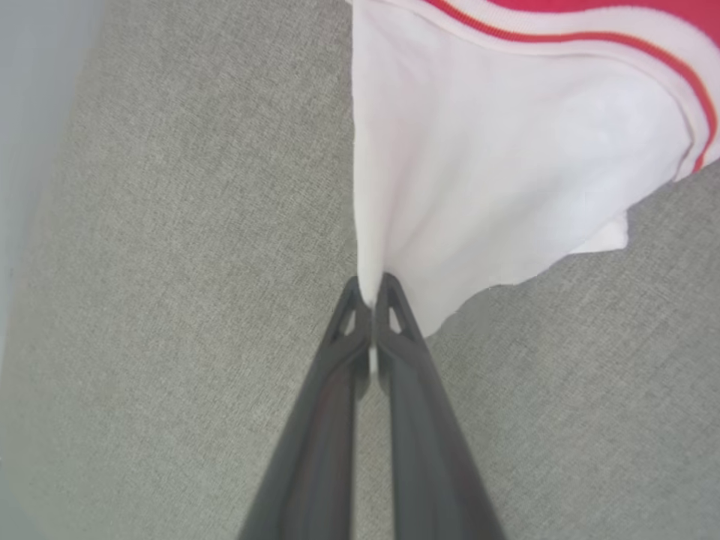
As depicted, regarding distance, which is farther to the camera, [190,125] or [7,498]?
[7,498]

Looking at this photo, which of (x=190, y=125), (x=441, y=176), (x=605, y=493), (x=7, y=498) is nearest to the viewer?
(x=441, y=176)

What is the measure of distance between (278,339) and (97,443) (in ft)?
0.547

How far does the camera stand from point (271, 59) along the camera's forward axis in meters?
0.175

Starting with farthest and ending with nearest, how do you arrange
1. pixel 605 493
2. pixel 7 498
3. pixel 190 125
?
pixel 7 498 > pixel 190 125 > pixel 605 493

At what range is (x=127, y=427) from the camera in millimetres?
241

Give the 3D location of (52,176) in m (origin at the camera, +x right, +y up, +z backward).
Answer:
(-0.200, 0.061, -0.245)

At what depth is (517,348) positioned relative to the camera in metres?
0.157

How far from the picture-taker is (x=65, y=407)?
10.34 inches

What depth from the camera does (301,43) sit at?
6.65 inches

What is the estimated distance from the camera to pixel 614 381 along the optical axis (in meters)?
0.149

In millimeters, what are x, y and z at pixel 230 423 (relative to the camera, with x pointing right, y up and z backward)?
(-71, -85, -211)

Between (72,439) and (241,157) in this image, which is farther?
(72,439)

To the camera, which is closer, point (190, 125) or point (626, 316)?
point (626, 316)

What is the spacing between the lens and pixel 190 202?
201mm

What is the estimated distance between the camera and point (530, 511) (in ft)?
0.557

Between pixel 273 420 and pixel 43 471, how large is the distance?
0.222 m

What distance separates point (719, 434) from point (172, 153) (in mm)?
298

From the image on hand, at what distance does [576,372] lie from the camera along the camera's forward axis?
0.499 ft

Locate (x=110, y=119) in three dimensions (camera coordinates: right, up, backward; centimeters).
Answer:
(-14.7, 8.9, -22.0)

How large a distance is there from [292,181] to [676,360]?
18.8 centimetres

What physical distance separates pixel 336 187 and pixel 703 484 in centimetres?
21.7

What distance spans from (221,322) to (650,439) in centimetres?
21.4
